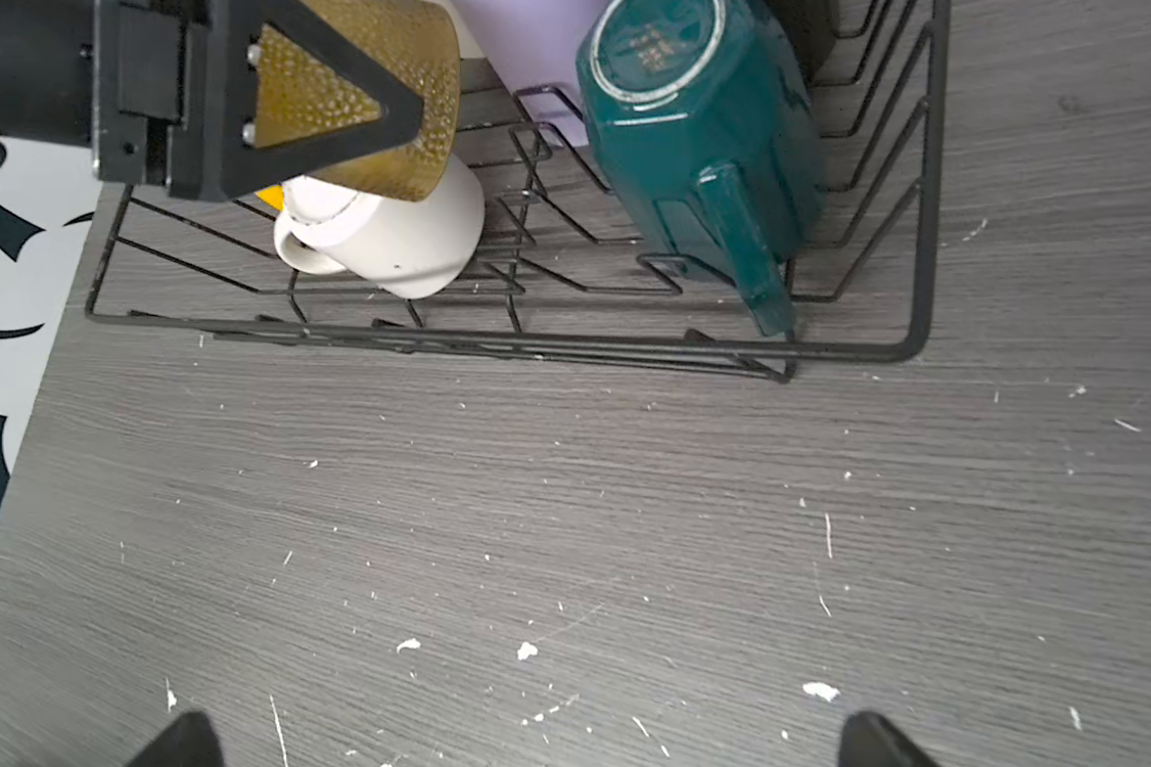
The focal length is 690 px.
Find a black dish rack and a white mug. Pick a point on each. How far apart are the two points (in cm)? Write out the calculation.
Black dish rack: pixel (558, 291), depth ≈ 39.1 cm
White mug: pixel (408, 245), depth ≈ 35.7 cm
Offset in the image plane ≈ 8.1 cm
Depth offset = 39.1 - 35.7 = 3.4 cm
Total distance = sqrt(offset in the image plane^2 + depth offset^2) = sqrt(8.1^2 + 3.4^2) = 8.8 cm
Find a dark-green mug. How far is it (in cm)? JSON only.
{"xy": [688, 71], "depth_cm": 21.8}
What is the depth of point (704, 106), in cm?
22.0
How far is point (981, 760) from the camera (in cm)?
24.5
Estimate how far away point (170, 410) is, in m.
0.546
